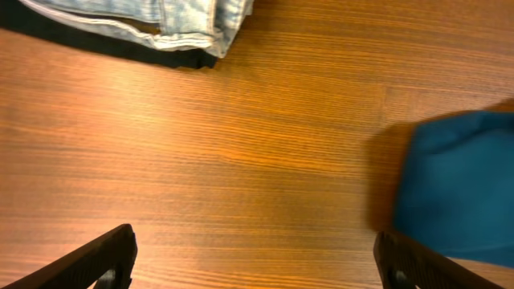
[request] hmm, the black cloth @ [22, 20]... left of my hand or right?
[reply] Left, judging by the image.
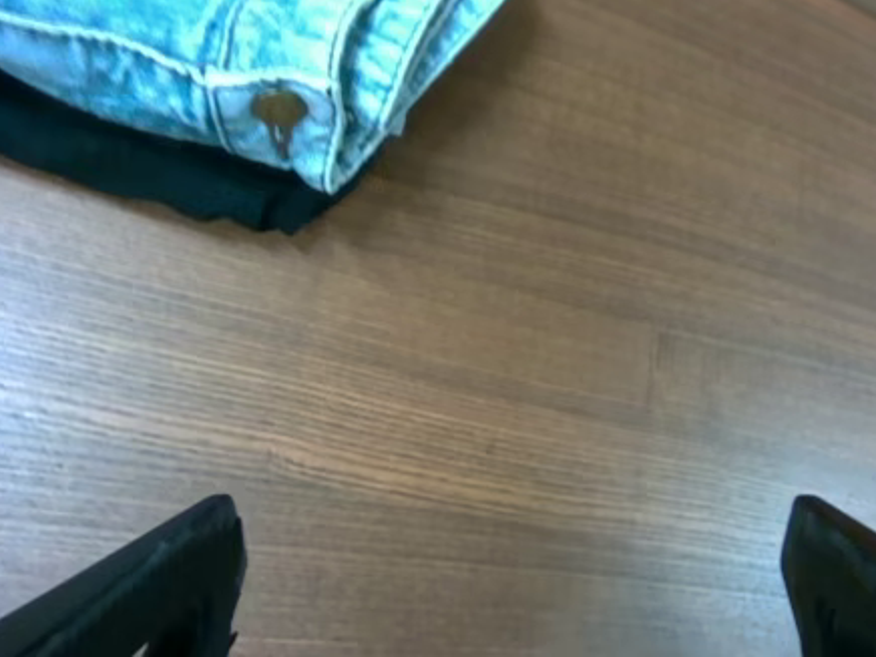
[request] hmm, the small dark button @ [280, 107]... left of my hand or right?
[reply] Left, judging by the image.
